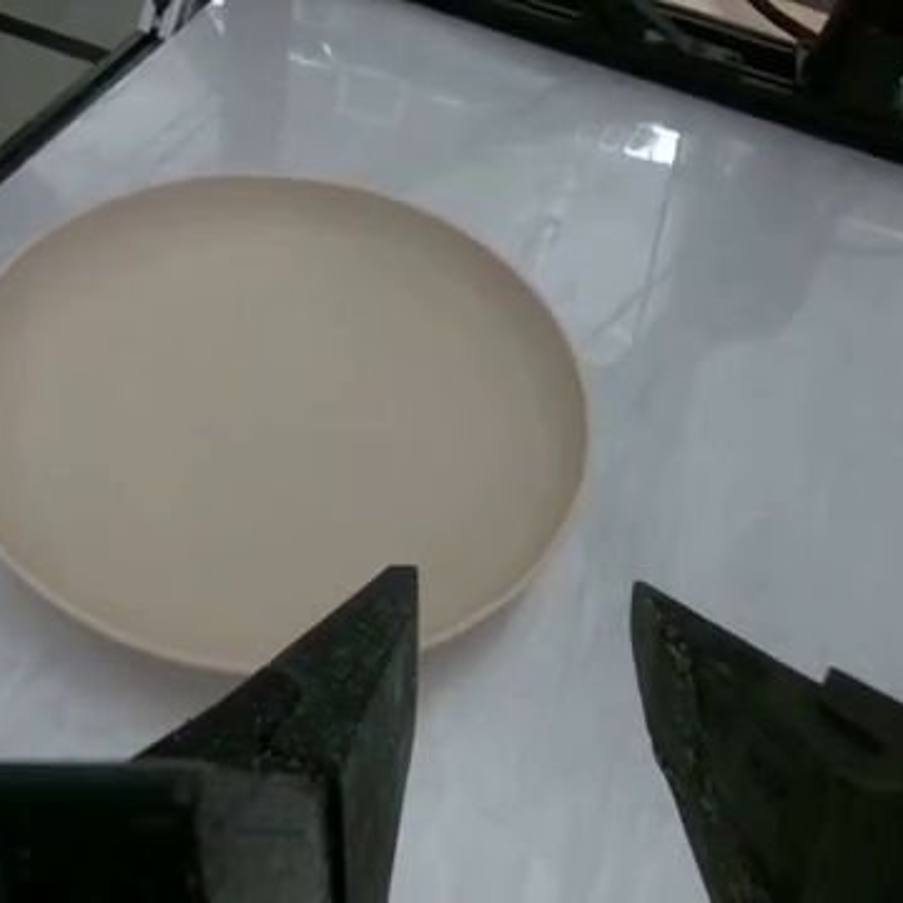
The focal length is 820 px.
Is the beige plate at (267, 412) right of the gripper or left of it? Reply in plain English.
Aligning the TCP with the beige plate requires a shift to the left.

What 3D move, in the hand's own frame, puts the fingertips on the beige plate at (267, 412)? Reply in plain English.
The hand-frame displacement from the fingertips to the beige plate at (267, 412) is 6.7 cm left, 2.7 cm down and 16.5 cm forward.

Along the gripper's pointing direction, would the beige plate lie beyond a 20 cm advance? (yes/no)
no

